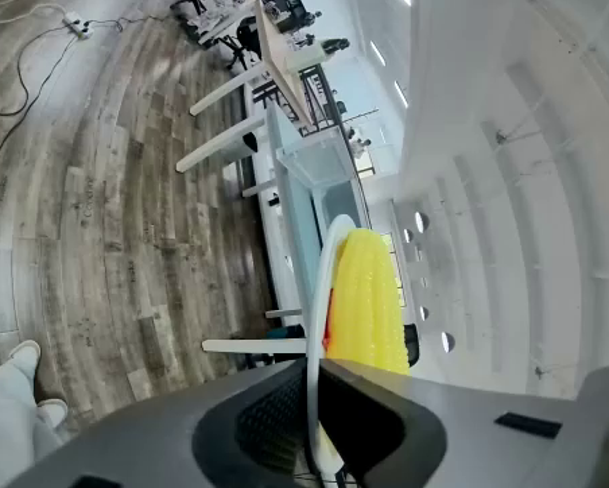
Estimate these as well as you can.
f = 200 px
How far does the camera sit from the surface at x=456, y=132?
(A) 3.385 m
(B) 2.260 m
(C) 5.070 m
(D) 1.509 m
(A) 3.385 m
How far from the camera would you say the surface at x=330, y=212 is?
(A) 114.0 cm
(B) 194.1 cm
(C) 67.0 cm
(A) 114.0 cm
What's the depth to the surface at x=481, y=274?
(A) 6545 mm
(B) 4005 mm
(B) 4005 mm
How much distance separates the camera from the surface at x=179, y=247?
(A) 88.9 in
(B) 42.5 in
(B) 42.5 in
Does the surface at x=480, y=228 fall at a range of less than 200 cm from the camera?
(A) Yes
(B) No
(B) No
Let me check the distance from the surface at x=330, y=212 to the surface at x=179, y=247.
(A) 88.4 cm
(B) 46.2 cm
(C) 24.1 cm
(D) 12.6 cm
(A) 88.4 cm
